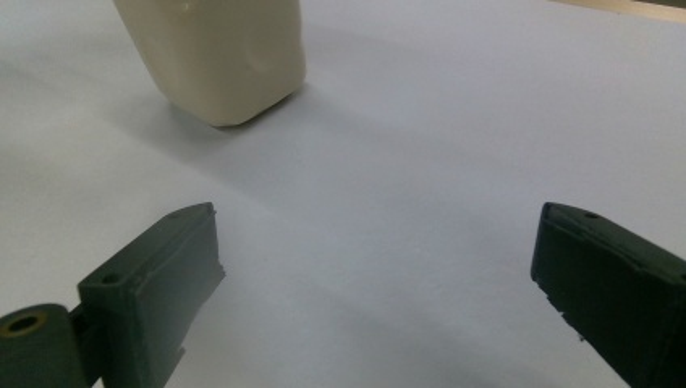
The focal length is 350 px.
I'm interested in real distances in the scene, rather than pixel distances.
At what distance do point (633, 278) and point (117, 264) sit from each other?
0.094m

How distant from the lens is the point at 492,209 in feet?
0.546

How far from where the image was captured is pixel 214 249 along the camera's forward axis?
0.091 metres

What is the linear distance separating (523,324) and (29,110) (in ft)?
1.055

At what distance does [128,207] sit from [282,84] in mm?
111

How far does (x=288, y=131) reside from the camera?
0.212 meters

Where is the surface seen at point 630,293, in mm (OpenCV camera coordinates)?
(52, 18, 63)

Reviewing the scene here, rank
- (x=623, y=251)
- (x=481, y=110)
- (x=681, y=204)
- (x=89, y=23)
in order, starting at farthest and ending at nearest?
(x=89, y=23), (x=481, y=110), (x=681, y=204), (x=623, y=251)

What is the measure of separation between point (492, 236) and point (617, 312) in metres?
0.091

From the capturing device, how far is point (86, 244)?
163 mm

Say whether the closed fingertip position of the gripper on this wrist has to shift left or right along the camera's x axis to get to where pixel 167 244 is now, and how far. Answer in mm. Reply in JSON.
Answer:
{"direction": "left", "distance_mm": 44}

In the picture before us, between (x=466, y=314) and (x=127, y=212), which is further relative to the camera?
(x=127, y=212)

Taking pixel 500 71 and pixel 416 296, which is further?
pixel 500 71

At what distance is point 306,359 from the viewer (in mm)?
126

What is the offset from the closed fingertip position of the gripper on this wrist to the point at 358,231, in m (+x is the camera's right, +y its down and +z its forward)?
(-0.002, 0.011, 0.049)

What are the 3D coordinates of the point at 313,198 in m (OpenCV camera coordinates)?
(-0.015, 0.002, 0.176)

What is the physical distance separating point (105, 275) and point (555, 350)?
13.9 centimetres

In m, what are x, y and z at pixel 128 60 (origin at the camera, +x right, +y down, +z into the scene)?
(-0.173, -0.107, 0.282)

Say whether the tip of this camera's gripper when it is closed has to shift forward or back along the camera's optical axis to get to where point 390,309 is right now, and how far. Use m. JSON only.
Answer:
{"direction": "forward", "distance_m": 0.024}

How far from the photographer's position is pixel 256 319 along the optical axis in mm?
136

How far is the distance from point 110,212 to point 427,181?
0.161 m

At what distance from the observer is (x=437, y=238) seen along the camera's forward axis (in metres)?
0.157

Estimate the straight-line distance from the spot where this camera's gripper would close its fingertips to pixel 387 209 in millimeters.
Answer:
58

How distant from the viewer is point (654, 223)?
15.7cm

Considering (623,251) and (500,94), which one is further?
(500,94)

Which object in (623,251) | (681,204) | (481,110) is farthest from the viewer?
(481,110)

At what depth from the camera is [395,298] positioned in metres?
0.139
